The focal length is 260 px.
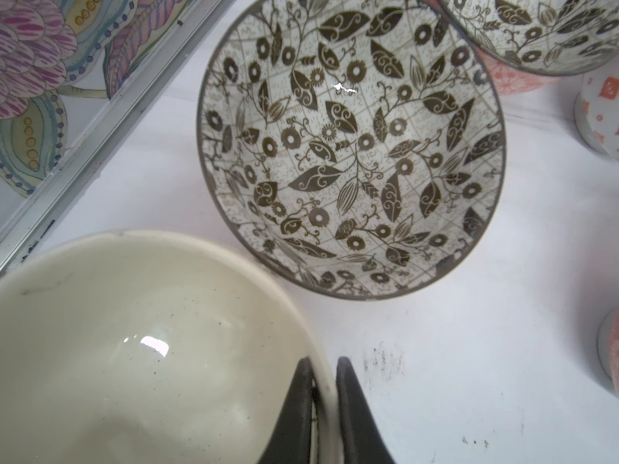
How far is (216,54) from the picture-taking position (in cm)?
9.3

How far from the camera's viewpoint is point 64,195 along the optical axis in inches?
7.40

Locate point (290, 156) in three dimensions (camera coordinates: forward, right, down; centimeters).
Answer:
(13.6, -0.9, -3.7)

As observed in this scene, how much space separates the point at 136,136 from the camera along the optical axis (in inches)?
5.72

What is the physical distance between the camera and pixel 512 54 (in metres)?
0.150

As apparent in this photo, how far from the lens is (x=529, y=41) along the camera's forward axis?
148 millimetres

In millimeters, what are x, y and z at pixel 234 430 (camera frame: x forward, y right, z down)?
(127, -35, 87)

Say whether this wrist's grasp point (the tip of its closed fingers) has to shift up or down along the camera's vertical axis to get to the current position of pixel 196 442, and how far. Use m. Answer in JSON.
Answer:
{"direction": "down", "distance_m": 0.044}

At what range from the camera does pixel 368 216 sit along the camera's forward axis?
0.445ft

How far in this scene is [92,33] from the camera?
16.1cm

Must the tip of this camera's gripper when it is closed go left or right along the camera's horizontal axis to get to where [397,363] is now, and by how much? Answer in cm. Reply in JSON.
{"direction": "right", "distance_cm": 4.5}

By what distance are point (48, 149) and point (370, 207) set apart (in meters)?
0.205

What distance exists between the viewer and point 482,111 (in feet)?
0.341

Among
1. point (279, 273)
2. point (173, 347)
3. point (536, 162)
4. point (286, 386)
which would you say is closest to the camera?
point (279, 273)

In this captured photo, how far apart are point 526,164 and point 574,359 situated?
116 millimetres

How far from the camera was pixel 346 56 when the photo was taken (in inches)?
4.89

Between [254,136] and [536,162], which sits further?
[536,162]

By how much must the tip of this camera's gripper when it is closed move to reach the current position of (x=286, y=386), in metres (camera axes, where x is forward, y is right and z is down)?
(0.019, -0.015, 0.013)

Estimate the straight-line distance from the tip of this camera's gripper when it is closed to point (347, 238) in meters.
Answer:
0.059

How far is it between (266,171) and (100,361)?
0.346 feet

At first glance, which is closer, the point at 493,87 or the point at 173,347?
the point at 493,87

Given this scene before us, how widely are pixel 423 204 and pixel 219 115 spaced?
0.320 ft

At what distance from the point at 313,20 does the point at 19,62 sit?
0.503 ft

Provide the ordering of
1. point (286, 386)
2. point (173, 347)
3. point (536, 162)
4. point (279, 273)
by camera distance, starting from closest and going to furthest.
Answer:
point (279, 273) < point (286, 386) < point (173, 347) < point (536, 162)

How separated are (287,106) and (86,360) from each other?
0.447ft

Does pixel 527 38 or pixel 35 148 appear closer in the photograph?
pixel 527 38

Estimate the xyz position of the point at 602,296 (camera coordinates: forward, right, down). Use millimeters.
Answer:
(154, 186, 38)
